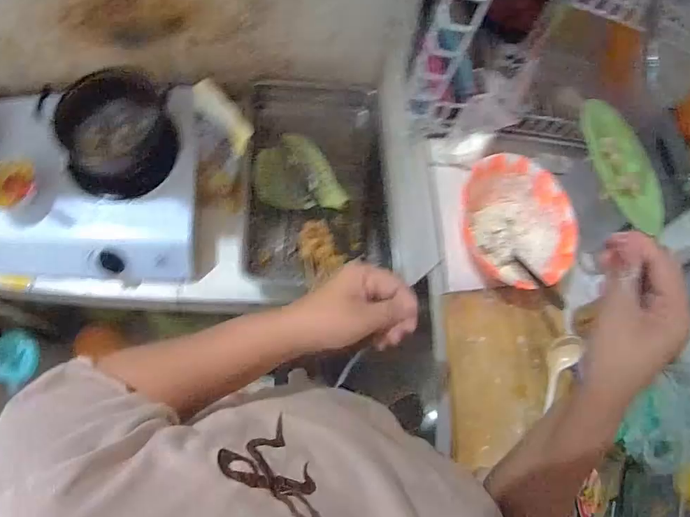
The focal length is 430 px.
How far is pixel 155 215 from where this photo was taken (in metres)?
0.663

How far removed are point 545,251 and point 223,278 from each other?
1.737 ft

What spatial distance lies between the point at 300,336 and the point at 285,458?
122 millimetres

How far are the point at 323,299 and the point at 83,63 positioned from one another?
734 mm

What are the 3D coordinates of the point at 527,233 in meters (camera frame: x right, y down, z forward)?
(0.272, -0.029, 0.594)

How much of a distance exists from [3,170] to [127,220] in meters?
0.271

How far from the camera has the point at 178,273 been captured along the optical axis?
71.0 centimetres

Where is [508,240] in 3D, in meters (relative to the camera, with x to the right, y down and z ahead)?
(0.233, -0.020, 0.578)

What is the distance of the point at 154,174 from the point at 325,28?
15.71 inches

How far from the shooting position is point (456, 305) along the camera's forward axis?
21.04 inches

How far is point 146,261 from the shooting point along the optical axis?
2.243 ft

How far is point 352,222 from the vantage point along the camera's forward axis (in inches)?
31.20

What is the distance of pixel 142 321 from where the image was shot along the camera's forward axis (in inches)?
43.21

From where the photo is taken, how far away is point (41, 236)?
621mm

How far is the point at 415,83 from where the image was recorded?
1.834 feet

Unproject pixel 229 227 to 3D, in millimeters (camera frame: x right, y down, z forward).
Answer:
(-206, -55, 746)

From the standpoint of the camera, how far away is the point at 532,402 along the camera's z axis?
51.3 centimetres

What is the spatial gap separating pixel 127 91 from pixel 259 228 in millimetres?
346
